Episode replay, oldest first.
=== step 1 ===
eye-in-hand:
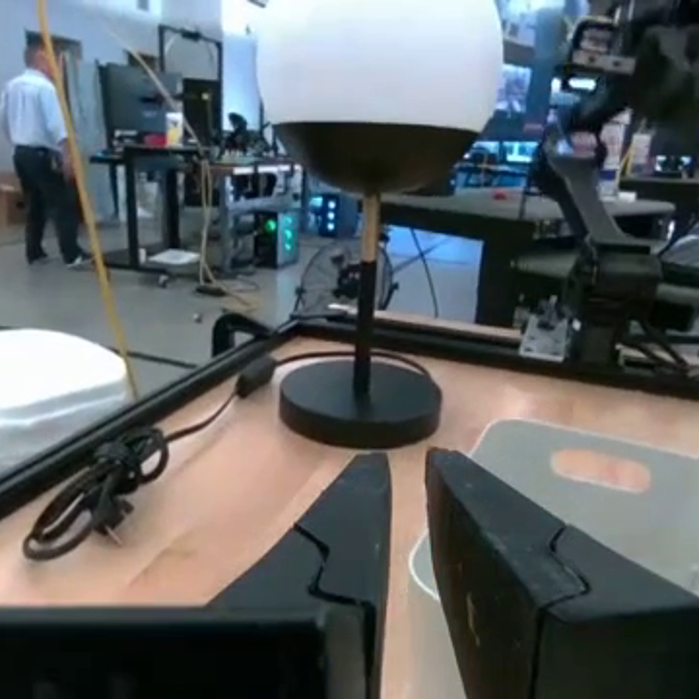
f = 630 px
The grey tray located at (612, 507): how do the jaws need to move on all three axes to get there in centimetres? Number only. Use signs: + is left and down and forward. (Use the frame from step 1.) [-15.6, 16.8, 24.0]
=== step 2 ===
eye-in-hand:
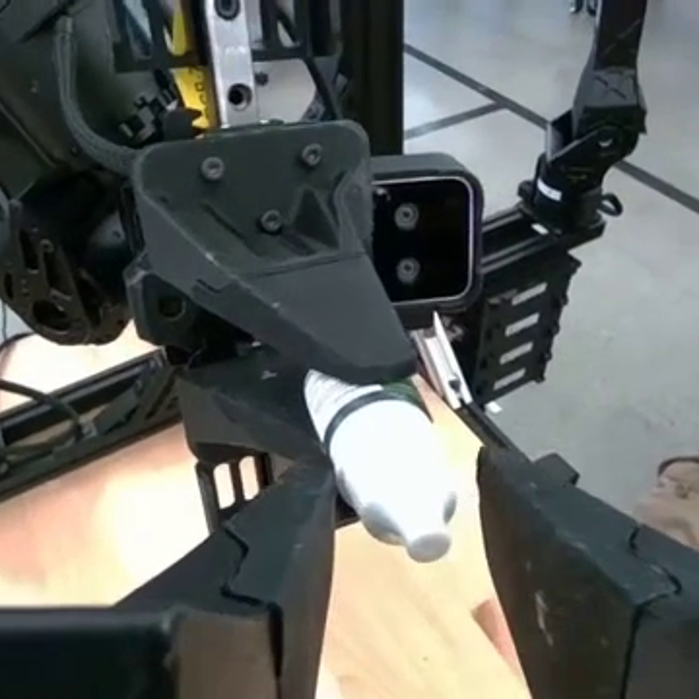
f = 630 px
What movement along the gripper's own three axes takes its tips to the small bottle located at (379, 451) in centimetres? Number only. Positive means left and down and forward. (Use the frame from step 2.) [0.5, -1.2, -1.7]
